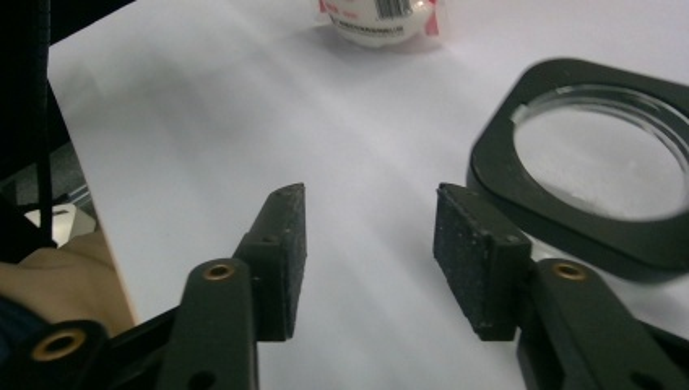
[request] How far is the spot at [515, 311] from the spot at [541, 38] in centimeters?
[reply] 25.6 centimeters.
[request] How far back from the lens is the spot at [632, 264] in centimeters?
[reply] 9.8 centimeters.
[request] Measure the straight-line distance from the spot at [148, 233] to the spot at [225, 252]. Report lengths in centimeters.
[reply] 6.4 centimeters.
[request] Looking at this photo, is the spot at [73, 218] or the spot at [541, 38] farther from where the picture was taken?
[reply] The spot at [73, 218].
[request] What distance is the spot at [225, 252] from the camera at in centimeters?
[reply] 22.0 centimeters.
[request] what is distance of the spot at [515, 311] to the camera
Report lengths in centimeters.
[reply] 7.5 centimeters.
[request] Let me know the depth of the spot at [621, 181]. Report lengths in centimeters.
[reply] 19.2 centimeters.
